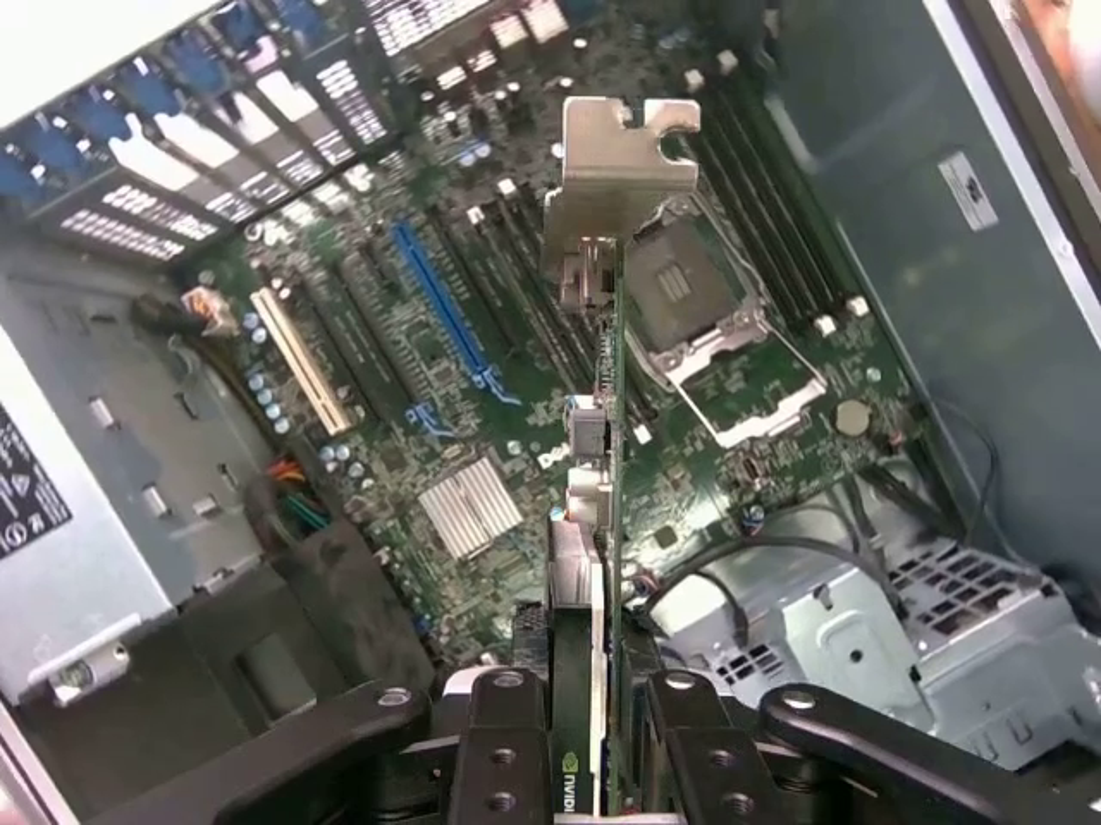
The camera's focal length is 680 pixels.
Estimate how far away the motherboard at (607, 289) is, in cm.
37.0
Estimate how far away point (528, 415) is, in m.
0.375
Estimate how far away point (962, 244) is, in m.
0.279
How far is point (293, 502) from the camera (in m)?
0.335
